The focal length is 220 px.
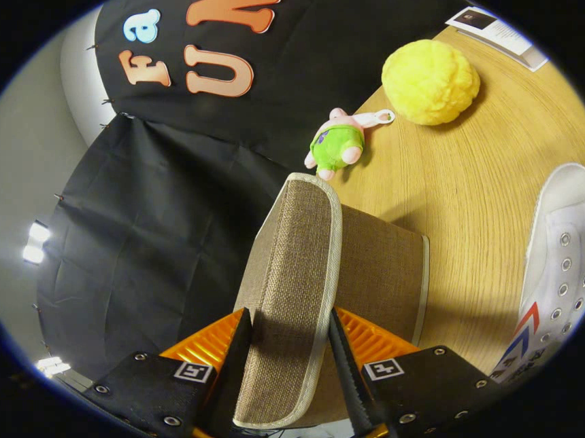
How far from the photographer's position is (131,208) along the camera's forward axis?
0.88 meters

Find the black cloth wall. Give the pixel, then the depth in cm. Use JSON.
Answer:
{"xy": [147, 238], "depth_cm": 86.8}

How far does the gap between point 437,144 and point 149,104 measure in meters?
1.31

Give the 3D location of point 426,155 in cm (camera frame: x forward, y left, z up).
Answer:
(27.7, -19.9, 10.8)

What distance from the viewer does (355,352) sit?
0.267ft

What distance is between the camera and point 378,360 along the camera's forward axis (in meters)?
0.07

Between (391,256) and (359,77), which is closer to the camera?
(391,256)

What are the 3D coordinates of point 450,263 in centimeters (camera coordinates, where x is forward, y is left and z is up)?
(19.1, -16.9, -5.4)

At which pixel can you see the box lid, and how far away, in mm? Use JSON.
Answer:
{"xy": [294, 290], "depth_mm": 127}

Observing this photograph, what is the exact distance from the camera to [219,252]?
0.95 meters

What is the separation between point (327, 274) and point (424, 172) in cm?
24.9

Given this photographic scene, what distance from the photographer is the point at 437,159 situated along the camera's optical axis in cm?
25.2

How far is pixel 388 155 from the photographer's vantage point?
0.38 metres

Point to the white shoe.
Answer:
[566,264]

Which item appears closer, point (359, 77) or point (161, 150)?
point (359, 77)

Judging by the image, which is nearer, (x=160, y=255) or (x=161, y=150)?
(x=160, y=255)

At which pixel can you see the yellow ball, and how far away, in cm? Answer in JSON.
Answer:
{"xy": [430, 82], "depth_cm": 17.0}

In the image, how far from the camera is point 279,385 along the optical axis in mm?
98

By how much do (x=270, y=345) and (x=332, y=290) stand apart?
55 mm

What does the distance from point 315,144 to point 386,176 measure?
0.642 feet

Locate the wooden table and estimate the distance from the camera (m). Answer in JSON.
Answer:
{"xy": [460, 170], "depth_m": 0.208}

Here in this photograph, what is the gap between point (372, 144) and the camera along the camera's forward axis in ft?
1.45
